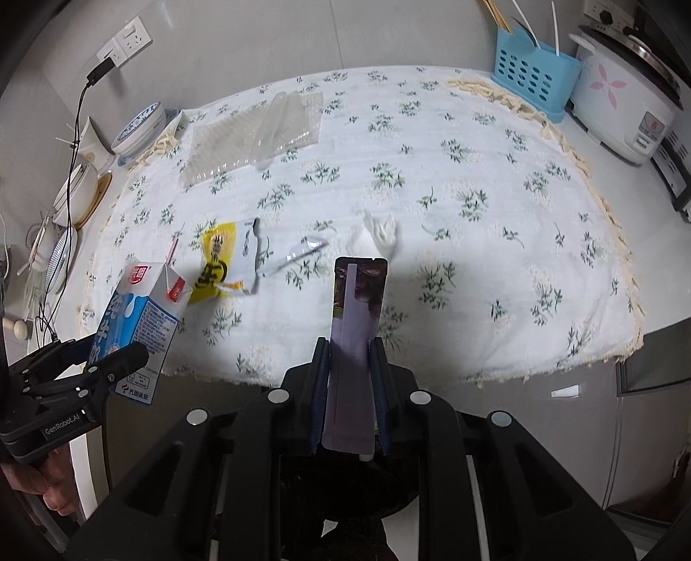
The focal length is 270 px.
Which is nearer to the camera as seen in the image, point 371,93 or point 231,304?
point 231,304

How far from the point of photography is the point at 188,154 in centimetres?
37.5

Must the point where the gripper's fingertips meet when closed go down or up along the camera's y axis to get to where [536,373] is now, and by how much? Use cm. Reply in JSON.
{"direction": "down", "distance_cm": 4.8}

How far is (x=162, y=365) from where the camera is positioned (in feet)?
0.53

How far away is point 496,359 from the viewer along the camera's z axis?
0.19 meters

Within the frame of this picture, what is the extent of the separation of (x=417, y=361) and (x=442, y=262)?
0.09 metres

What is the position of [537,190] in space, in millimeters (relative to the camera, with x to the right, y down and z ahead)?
(220, -108, 247)

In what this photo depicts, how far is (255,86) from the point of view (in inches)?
17.18

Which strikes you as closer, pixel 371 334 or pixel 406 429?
pixel 406 429

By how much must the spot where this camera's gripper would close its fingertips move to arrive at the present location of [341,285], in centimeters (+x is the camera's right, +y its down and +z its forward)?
(-0.6, -3.4, 0.3)

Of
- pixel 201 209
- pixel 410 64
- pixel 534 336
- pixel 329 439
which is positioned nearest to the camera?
pixel 329 439

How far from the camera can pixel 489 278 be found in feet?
0.71

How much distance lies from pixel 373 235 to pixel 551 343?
199 millimetres

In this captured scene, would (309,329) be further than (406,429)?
Yes

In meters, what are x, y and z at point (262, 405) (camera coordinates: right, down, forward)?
(-0.027, 0.038, 0.071)

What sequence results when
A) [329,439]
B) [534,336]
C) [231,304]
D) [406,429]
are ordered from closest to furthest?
[406,429], [329,439], [534,336], [231,304]

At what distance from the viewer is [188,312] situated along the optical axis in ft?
0.81

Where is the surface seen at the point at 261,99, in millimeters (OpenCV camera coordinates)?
(-174, -352, 405)

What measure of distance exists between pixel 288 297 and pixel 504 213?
0.23m

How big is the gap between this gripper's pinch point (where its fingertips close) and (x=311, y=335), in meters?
0.10

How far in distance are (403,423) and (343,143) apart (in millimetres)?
326

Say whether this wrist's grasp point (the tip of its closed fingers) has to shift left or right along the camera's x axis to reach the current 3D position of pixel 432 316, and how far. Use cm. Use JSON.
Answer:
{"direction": "right", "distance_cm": 6.5}

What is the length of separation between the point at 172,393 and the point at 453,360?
64.3 centimetres

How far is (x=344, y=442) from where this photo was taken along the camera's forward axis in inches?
4.62

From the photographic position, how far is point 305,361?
21.0 cm

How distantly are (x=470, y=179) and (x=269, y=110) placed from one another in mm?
352

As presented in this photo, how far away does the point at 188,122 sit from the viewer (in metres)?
0.44
